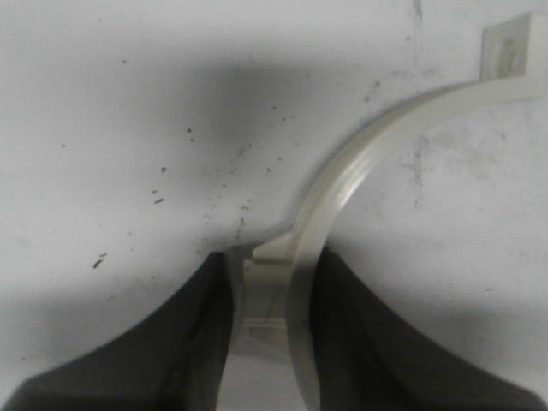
Q: How far is the spot at pixel column 74, row 373 from where the picture was taken?
[1] 6 centimetres [2] 14 centimetres [3] 29 centimetres
A: 1
Q: Estimate the distance between the camera and the spot at pixel column 348, row 270.
[1] 6 centimetres [2] 2 centimetres [3] 3 centimetres [4] 11 centimetres
A: 4
Q: Please report the distance between the lens and the spot at pixel column 210, row 169.
[1] 5 centimetres [2] 12 centimetres [3] 7 centimetres [4] 20 centimetres
A: 2
